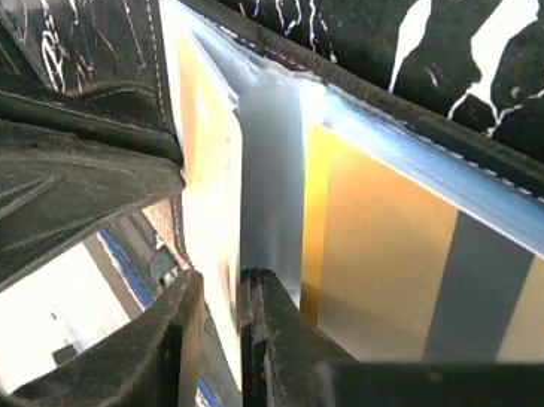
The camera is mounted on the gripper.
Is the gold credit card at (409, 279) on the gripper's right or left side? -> right
